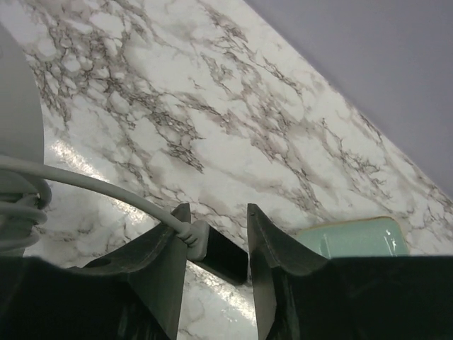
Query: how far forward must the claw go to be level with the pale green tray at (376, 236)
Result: Around 134mm to go.
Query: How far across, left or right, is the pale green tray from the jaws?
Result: It's 260mm to the right.
